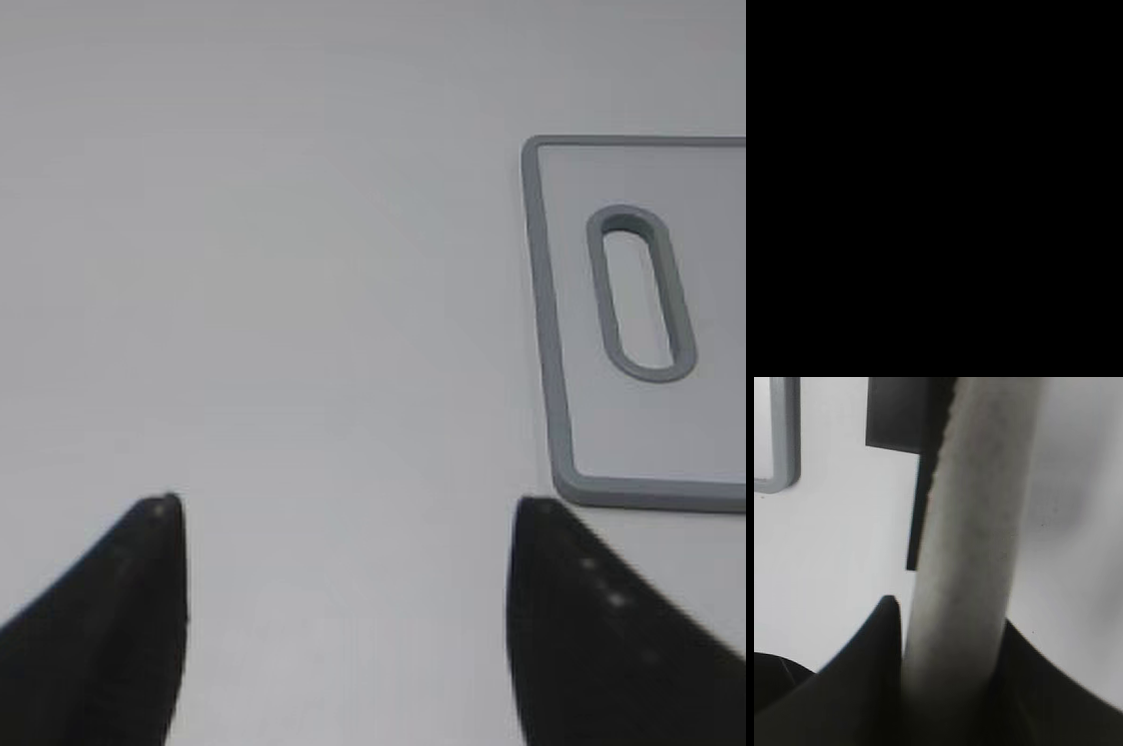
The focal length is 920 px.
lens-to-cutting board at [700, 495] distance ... 380 millimetres
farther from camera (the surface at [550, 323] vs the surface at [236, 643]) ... the surface at [550, 323]
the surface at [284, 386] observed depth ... 420 millimetres
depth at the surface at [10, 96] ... 555 millimetres
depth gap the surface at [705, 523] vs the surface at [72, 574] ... 285 millimetres
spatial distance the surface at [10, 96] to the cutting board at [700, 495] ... 453 millimetres
